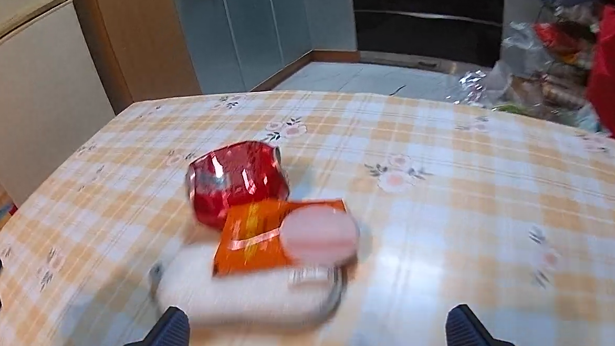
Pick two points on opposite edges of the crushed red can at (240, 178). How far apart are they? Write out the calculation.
Real size ~ 9.4 cm
Edges: (191, 202), (280, 160)
Size in the image = sqrt((280 - 191)**2 + (202 - 160)**2) = 98 px
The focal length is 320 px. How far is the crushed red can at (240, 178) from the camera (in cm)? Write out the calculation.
Depth = focal length * real size / size in the image = 320 * 9.4 / 98 = 30.7 cm
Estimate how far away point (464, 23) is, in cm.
144.3
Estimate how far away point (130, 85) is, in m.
0.892
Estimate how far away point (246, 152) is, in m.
0.320
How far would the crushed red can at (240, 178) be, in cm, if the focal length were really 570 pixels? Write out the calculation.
Depth = focal length * real size / size in the image = 570 * 9.4 / 98 = 54.7 cm
